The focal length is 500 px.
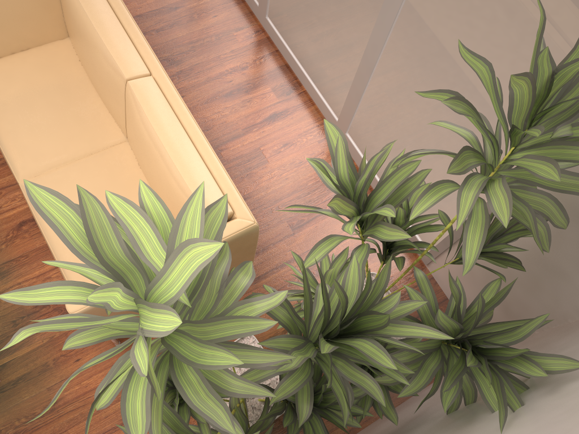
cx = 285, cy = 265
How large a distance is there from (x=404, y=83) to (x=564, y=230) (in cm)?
103

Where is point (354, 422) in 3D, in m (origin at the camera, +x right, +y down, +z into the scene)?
(0.28, 0.64, 2.02)

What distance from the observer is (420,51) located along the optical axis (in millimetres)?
2266

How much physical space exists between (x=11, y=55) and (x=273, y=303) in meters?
2.45

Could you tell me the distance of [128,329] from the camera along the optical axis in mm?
1233

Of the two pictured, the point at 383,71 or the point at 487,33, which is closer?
the point at 487,33

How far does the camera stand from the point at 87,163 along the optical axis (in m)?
2.60

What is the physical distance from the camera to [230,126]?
325 centimetres

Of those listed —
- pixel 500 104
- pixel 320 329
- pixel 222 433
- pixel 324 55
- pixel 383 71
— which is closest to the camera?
pixel 222 433

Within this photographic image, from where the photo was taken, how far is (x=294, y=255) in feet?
7.43

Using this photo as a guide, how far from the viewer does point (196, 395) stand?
1.07 metres

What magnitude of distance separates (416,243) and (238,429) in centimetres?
120

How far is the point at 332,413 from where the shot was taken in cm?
199

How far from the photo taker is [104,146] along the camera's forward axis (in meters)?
2.66

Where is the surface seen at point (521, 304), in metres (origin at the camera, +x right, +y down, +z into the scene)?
(1.17, 0.20, 2.48)

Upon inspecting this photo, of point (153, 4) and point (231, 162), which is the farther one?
point (153, 4)

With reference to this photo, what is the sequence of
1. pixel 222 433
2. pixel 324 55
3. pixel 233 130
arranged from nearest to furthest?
pixel 222 433 → pixel 324 55 → pixel 233 130

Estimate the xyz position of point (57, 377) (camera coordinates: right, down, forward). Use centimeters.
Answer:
(-120, 59, 263)

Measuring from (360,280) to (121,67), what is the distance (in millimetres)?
1562

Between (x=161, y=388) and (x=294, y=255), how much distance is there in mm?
1168

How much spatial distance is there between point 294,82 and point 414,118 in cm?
119

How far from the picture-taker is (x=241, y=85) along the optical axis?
11.0 feet

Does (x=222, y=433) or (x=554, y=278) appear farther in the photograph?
(x=554, y=278)
